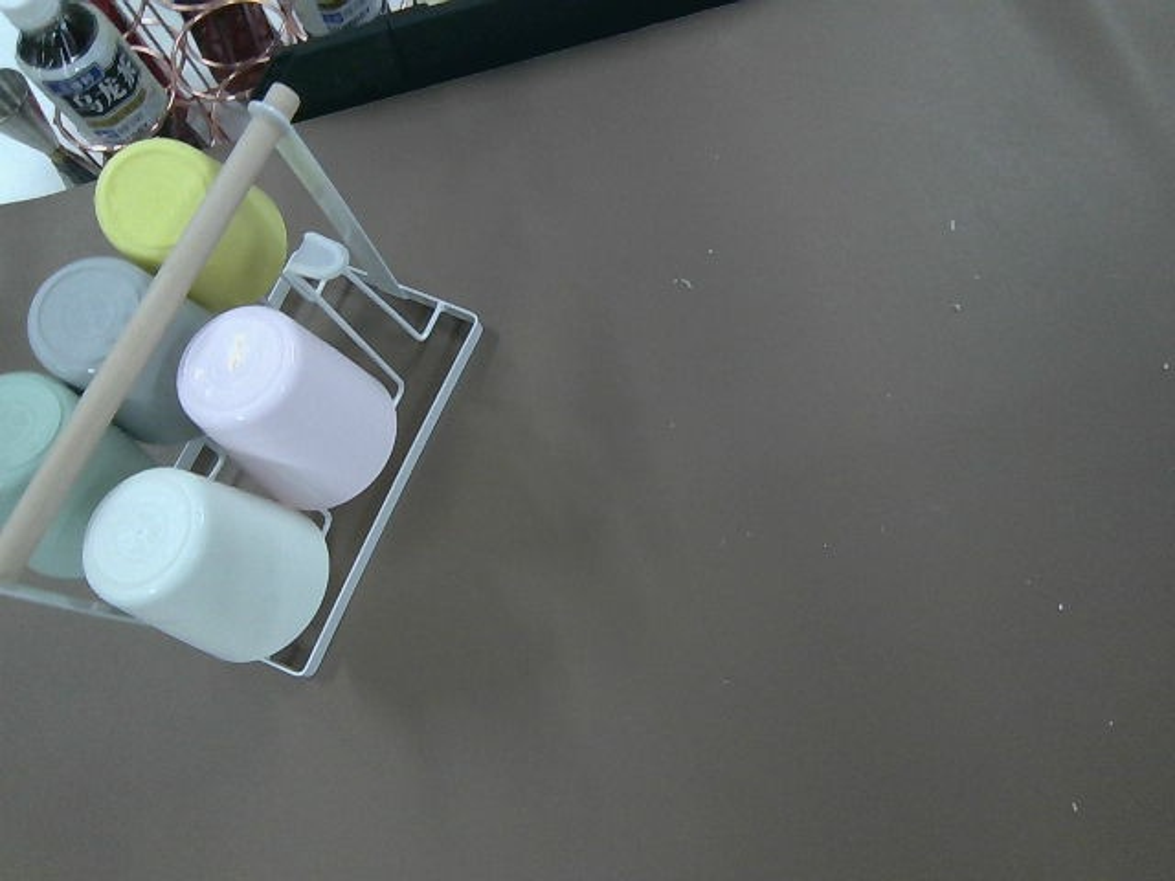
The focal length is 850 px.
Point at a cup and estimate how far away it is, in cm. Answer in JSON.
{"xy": [213, 564], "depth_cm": 33.9}
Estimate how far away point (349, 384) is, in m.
0.386
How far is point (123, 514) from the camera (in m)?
0.338
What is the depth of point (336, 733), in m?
0.464
